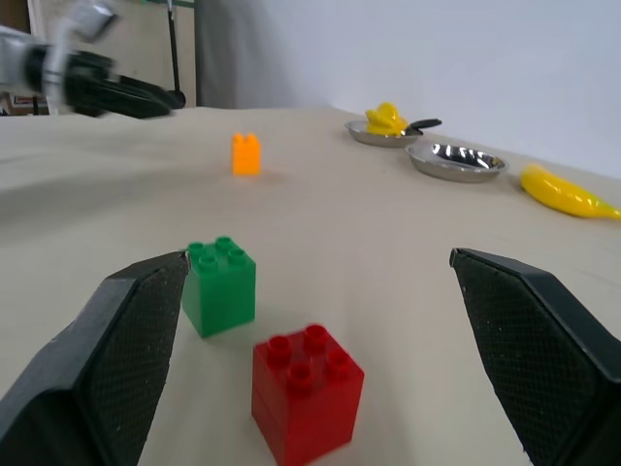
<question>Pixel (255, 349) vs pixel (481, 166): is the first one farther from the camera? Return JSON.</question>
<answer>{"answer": false}</answer>
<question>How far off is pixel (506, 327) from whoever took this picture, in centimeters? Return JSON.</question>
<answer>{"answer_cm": 7.8}</answer>
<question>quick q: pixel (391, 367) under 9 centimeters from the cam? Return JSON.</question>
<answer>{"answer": false}</answer>
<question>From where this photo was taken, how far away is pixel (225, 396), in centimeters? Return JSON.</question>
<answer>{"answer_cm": 17.2}</answer>
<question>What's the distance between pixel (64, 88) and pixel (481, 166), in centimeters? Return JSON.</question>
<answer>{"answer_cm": 51.6}</answer>
